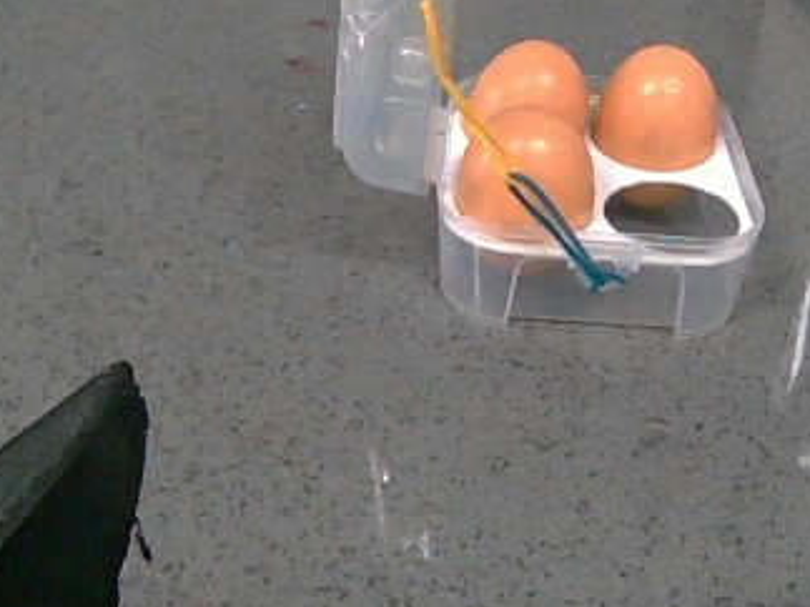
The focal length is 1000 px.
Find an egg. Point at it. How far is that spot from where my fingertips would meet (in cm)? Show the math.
Where the fingertips would meet: at (550, 403), depth ≈ 10.2 cm
Egg: at (532, 73), depth ≈ 33.2 cm
Ahead = object depth − fingertip depth = 33.2 − 10.2 = 23.0 cm
Right of the fingertips ≈ 1.4 cm
Down from the fingertips ≈ -6.0 cm
Total distance = √(ahead² + right² + down²) = √(23.0² + 1.4² + (-6.0)²) = 23.8 cm
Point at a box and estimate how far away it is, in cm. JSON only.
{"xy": [683, 252], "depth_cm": 29.4}
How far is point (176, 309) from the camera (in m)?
0.312
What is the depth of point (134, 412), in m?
0.099
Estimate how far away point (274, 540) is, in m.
0.243
